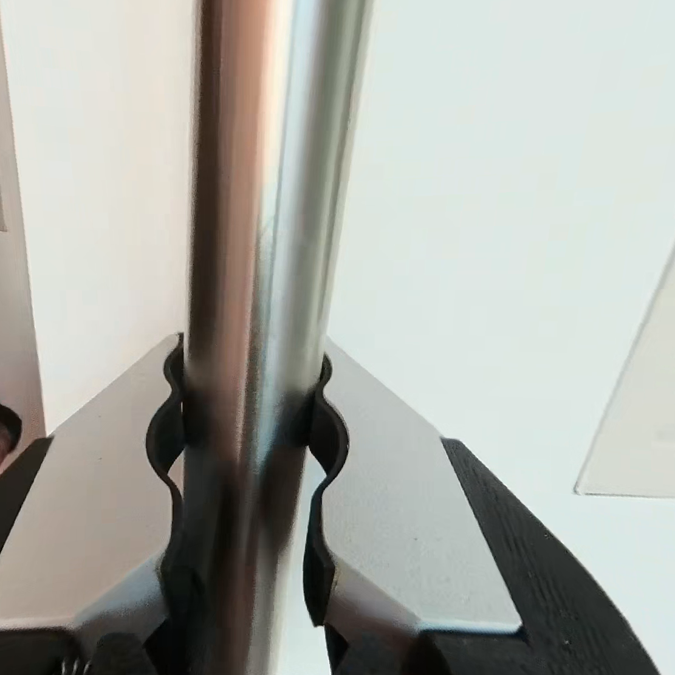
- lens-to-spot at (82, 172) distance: 140 millimetres
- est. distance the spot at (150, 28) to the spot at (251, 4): 66 millimetres
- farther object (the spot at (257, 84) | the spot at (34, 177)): The spot at (34, 177)
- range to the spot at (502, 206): 170 millimetres
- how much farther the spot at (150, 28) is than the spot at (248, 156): 41 millimetres
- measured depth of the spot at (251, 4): 77 millimetres
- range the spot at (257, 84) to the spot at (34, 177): 102 millimetres
